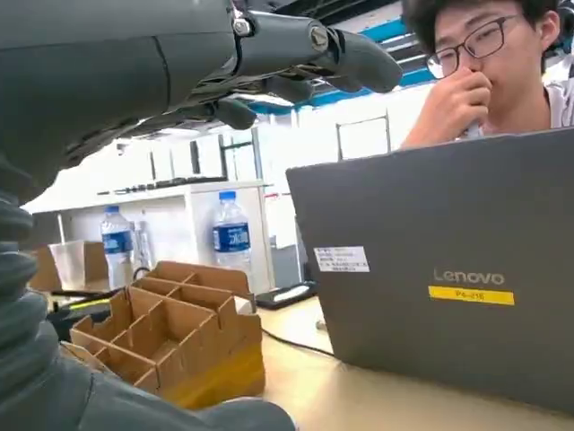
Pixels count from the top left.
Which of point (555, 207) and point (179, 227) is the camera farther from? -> Point (179, 227).
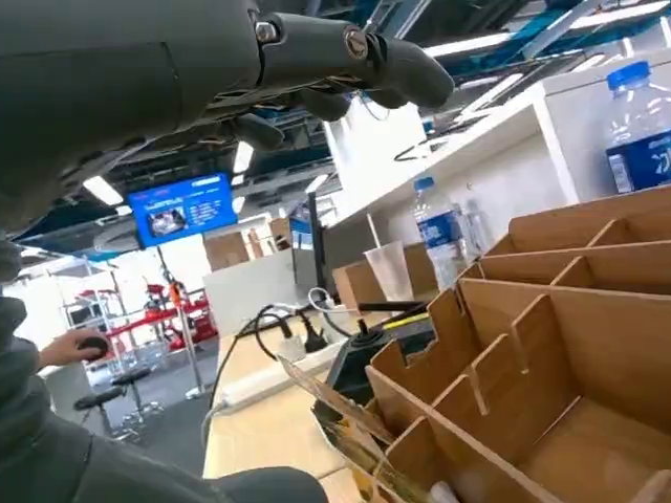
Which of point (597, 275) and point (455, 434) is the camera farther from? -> Point (597, 275).
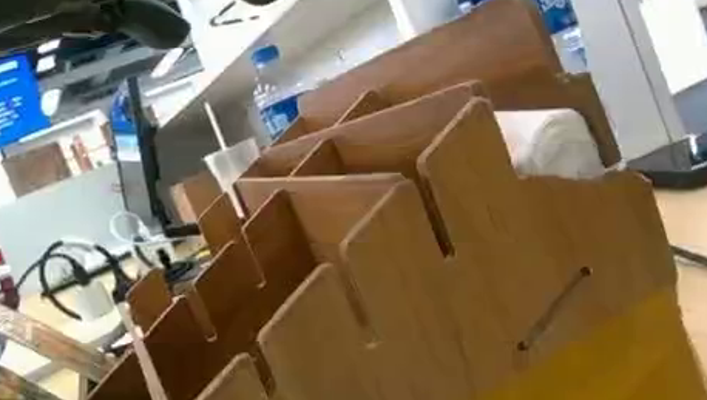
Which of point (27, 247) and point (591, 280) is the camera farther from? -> Point (27, 247).
